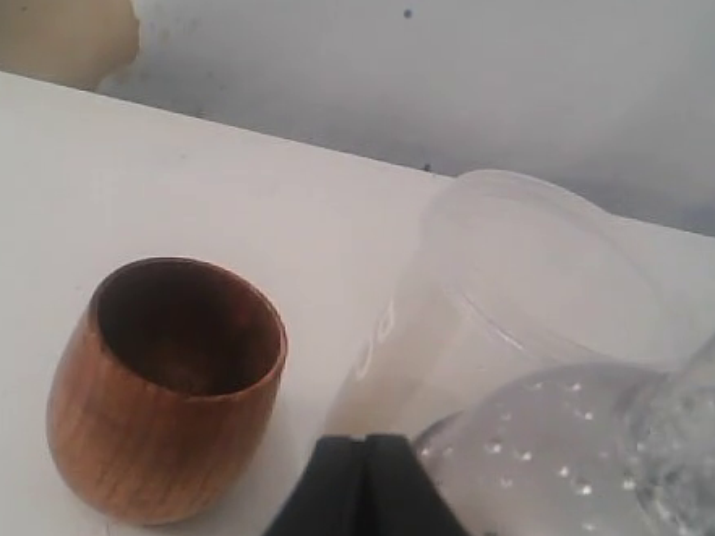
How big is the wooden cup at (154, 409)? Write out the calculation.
True size ≈ 9.1 cm
Endpoints: (103, 512), (225, 270)
Size in pixels = sqrt((225 - 103)^2 + (512 - 270)^2) = 271 px
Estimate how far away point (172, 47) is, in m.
0.519
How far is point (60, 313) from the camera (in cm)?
34.8
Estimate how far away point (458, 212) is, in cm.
27.9
